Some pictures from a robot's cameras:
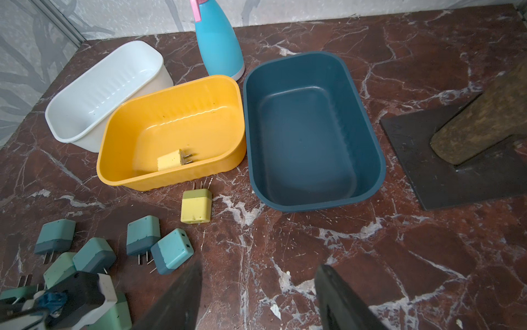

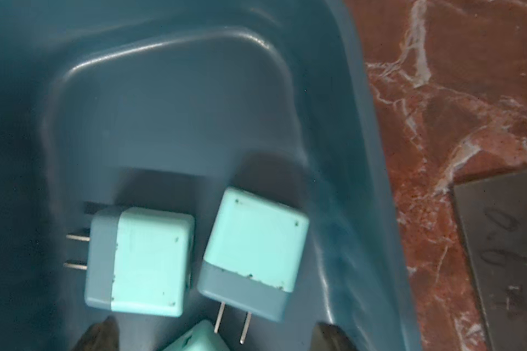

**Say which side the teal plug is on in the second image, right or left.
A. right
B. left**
B.

